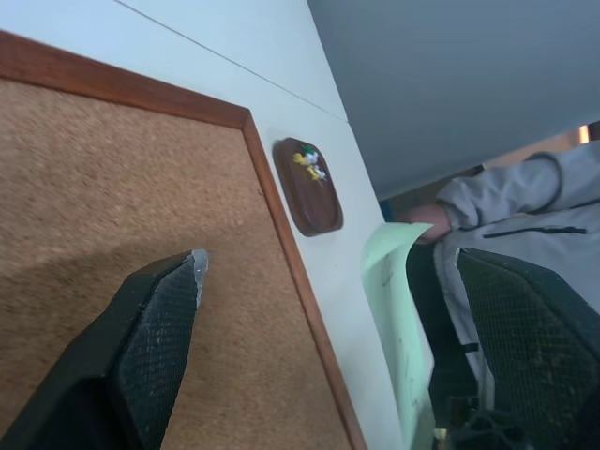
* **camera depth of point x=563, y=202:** 31 in
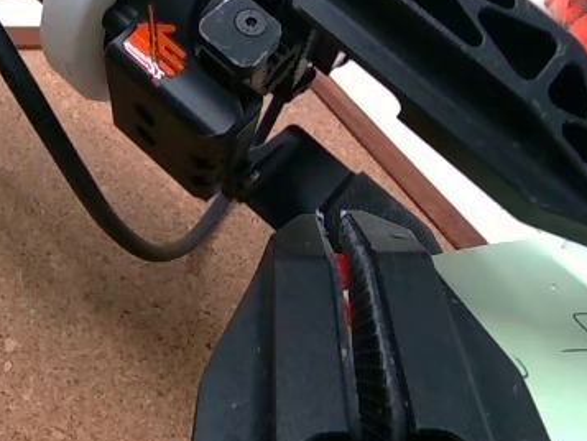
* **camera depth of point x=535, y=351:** 5 in
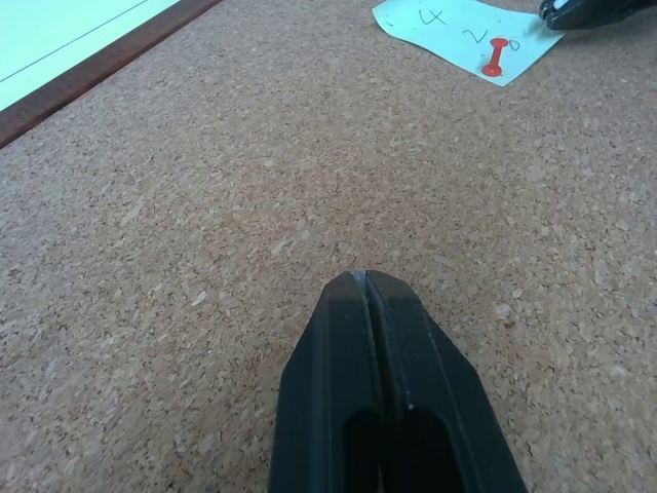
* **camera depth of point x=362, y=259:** 4 in
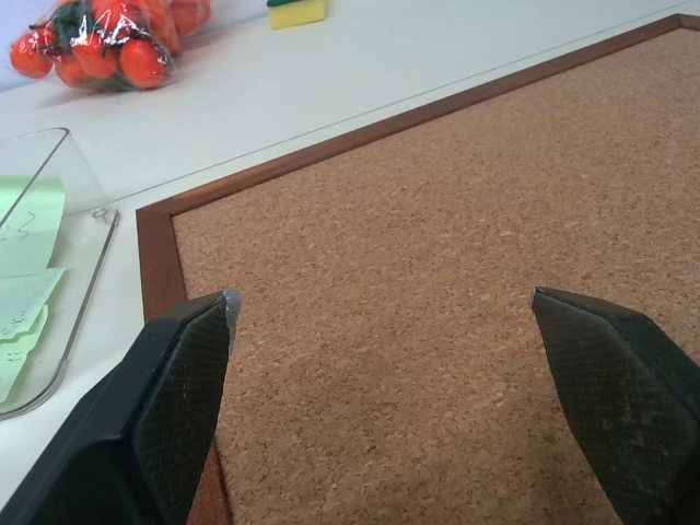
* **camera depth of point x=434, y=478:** 4 in
